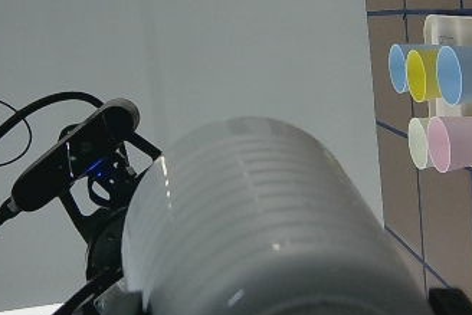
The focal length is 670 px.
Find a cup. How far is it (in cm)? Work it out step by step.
Position in the image: (462, 141)
Edges: (466, 117), (466, 166)
Span in the image = 166 - 117 = 49 px
Actual span ~ 6.5 cm
Depth = focal length * actual span / span in the image = 670 * 6.5 / 49 = 88.9 cm
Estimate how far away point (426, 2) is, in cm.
111.1
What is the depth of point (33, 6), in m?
2.360
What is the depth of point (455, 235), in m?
1.098
